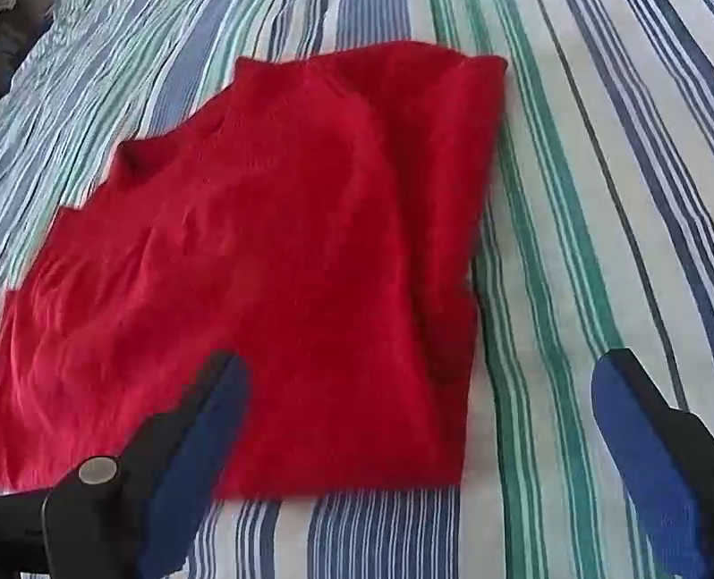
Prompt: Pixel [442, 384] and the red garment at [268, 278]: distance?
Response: 96 mm

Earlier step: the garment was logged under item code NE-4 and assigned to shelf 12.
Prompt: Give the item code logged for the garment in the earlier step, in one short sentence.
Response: The garment was logged under item code NE-4.

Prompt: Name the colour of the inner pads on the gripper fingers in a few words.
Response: Dark blue

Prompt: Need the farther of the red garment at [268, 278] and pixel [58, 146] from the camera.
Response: pixel [58, 146]

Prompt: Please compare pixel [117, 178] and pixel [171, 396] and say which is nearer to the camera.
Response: pixel [171, 396]

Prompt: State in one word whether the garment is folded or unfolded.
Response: Folded

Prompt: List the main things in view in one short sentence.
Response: A garment lies on a striped cloth, with two gripper fingers in front.

